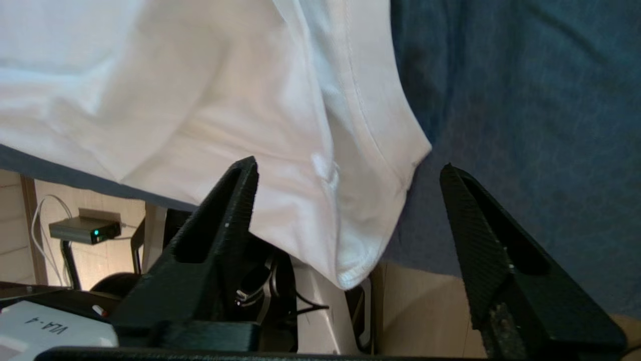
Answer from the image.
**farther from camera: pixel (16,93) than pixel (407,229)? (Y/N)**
Y.

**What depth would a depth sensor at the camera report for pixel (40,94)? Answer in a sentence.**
Pixel (40,94) sits 21.6 cm from the camera.

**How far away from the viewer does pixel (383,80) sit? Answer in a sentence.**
The camera depth at pixel (383,80) is 15.2 cm.

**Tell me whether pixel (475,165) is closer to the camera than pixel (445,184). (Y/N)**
N.

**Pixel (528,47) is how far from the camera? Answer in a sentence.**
The distance from the camera to pixel (528,47) is 13.0 cm.

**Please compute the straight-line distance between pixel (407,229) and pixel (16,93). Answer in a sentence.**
The real-world distance between pixel (407,229) and pixel (16,93) is approximately 28.7 cm.

